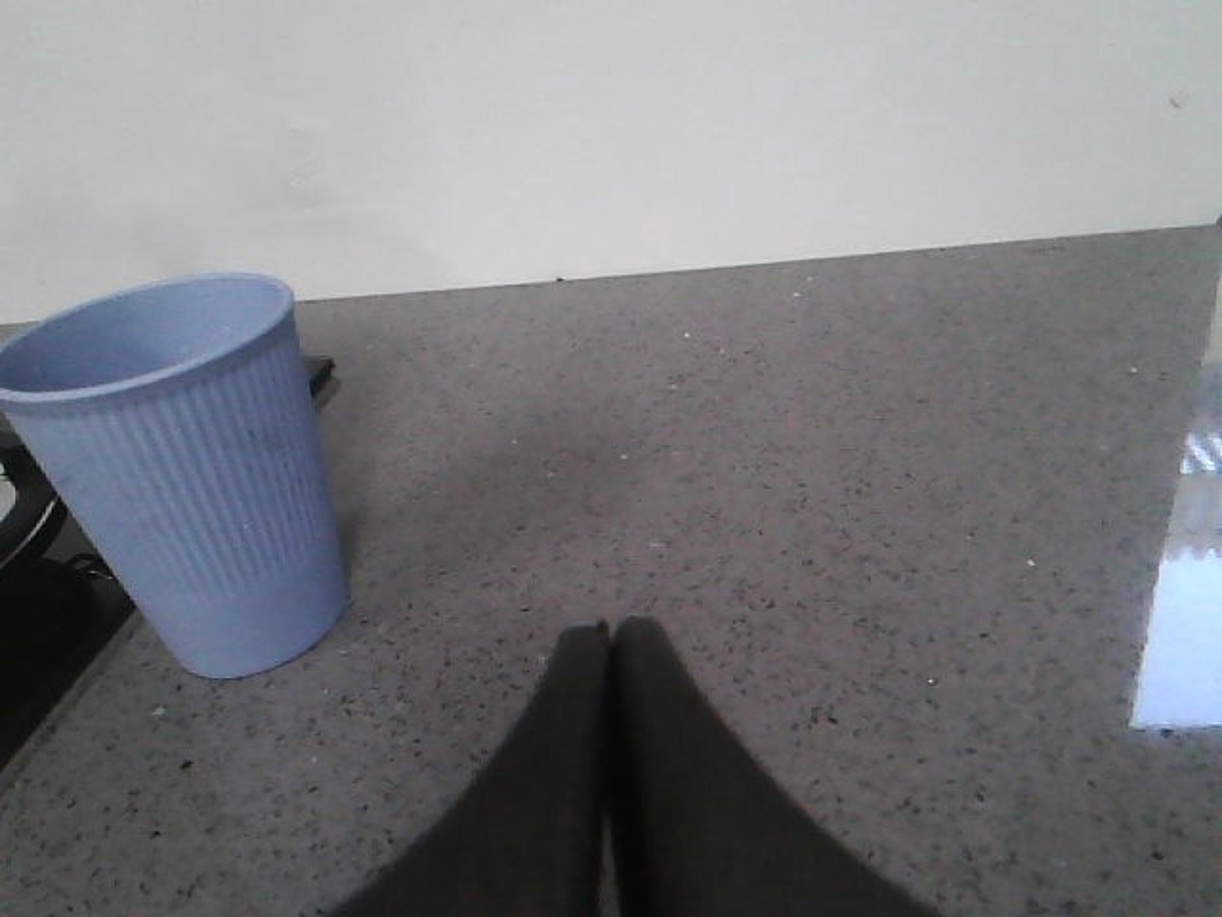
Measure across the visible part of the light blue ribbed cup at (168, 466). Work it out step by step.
Physical size: about 12.3 cm
Edges: (134, 288), (208, 675)
Size in pixels = sqrt((208 - 134)^2 + (675 - 288)^2) = 394 px
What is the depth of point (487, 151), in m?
0.532
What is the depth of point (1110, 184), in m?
0.497
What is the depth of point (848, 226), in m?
0.526
